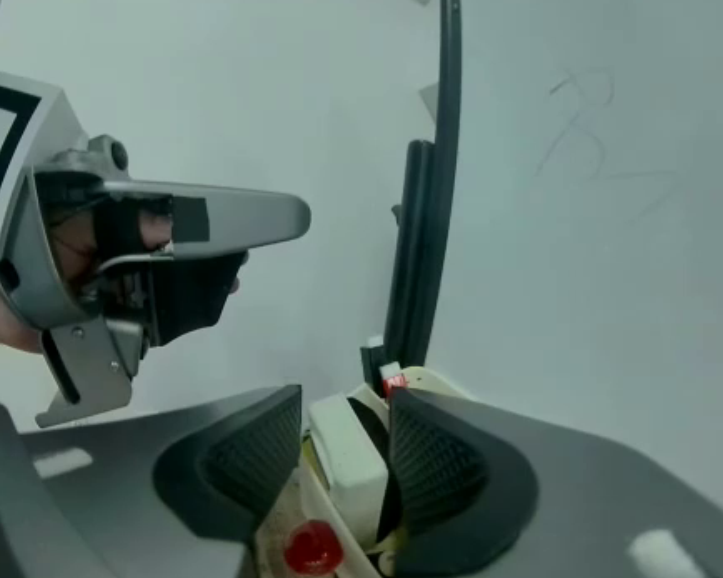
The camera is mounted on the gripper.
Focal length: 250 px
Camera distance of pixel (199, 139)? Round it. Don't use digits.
Twenty-one inches.
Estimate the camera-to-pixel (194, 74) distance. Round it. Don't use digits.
Eighteen inches.
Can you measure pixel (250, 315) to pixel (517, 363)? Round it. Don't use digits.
Twenty-eight inches.
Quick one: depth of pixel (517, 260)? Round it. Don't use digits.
Five inches.
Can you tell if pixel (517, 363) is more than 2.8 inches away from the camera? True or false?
True.
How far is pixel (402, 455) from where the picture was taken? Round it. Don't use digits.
Four inches.
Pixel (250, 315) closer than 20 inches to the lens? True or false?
False.
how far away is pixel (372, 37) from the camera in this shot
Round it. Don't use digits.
Twenty-six inches.
